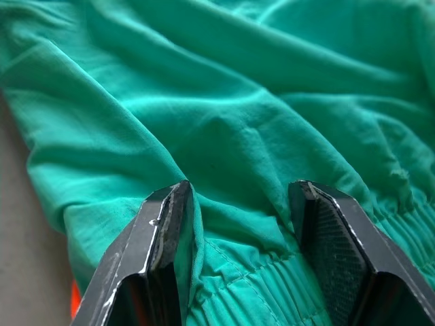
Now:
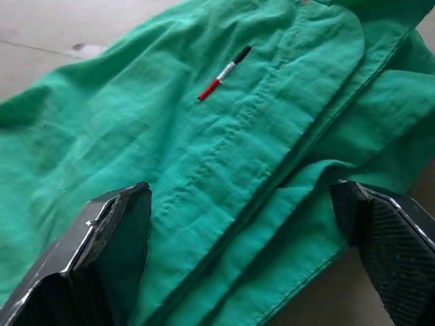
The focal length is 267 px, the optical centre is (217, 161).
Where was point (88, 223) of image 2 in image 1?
on the gripper
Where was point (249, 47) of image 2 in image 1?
out of view
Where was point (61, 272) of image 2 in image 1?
on the gripper
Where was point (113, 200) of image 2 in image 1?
on the gripper
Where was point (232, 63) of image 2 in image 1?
out of view
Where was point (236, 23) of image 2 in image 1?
out of view
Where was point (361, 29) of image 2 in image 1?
out of view
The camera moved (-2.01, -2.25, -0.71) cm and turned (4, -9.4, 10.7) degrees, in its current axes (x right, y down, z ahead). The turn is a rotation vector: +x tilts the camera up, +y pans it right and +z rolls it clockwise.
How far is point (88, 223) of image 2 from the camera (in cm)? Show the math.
In image 1: it moves with the camera, so can't triangulate
Estimated depth ≈ 6.8 cm
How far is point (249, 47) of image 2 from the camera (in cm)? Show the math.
In image 1: out of view, so can't triangulate
Estimated depth ≈ 13.3 cm
